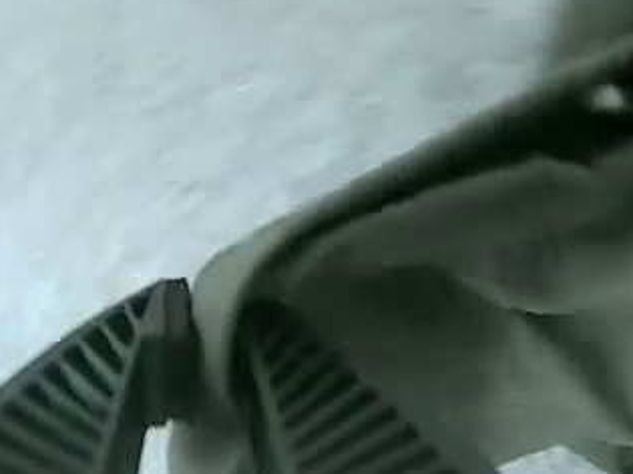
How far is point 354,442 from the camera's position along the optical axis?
101 mm

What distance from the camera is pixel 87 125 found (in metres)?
0.435

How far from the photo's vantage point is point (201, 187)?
1.307 ft

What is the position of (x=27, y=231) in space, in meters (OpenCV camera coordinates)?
(-0.144, -0.002, 0.446)

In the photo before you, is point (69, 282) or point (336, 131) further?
point (69, 282)

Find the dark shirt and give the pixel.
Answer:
(555,250)

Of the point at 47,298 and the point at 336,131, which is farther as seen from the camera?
the point at 47,298

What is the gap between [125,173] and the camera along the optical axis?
42.0cm

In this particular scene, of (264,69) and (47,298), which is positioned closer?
(264,69)

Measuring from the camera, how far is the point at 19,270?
0.445m

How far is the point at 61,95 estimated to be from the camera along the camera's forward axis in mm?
446

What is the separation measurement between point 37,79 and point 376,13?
191 mm

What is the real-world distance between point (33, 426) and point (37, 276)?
1.166 feet

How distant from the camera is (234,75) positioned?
15.61 inches

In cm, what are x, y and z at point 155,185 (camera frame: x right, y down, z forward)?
(-7.4, -2.3, 41.1)

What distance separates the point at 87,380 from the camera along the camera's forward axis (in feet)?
0.355

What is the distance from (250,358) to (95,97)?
34.3cm

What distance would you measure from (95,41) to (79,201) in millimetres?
81
